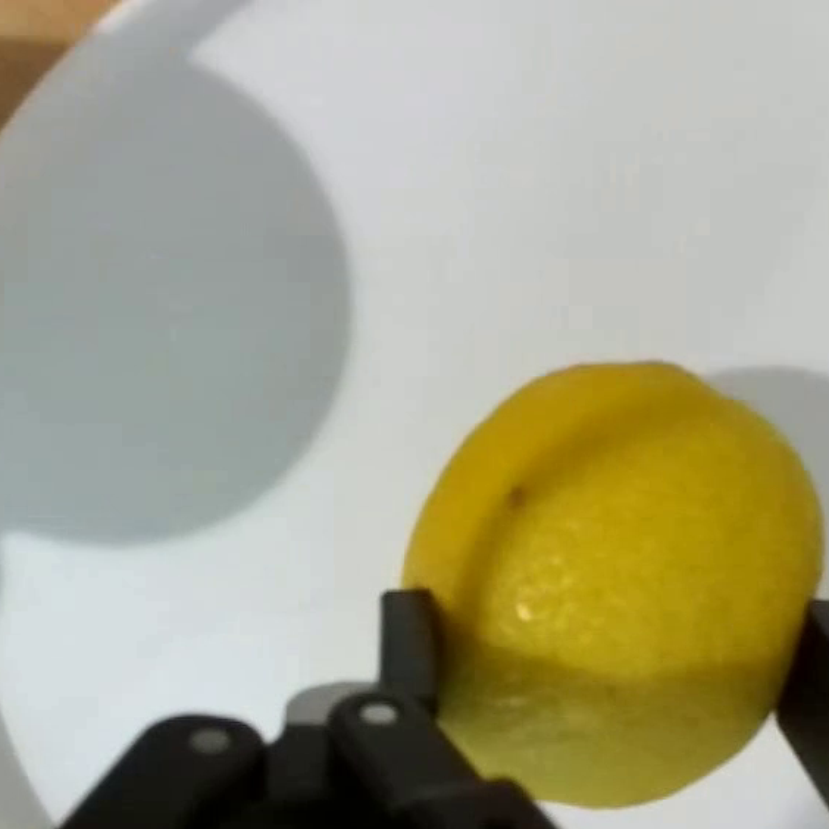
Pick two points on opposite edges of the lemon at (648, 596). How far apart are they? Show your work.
Physical size ≈ 5.9 cm
Opposite edges: (419, 514), (794, 649)
Size in pixels = √((794 − 419)² + (649 − 514)²) = 399 px
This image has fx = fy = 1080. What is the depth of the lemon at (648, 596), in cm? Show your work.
Distance from the camera = focal length × physical size / size in pixels = 1080 × 5.9 / 399 = 16.0 cm
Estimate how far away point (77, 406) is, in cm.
21.1
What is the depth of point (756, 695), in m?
0.159
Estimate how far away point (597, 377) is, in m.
0.164
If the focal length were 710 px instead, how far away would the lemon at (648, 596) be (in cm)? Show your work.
Distance from the camera = focal length × physical size / size in pixels = 710 × 5.9 / 399 = 10.5 cm
